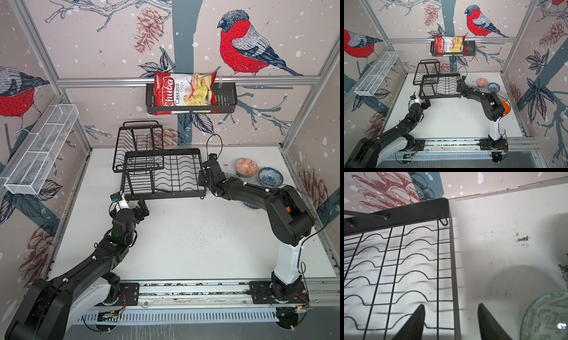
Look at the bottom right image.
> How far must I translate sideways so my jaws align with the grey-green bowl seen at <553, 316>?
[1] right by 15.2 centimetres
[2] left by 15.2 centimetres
[1] right by 15.2 centimetres
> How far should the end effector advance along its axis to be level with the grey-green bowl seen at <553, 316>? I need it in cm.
2.3 centimetres.
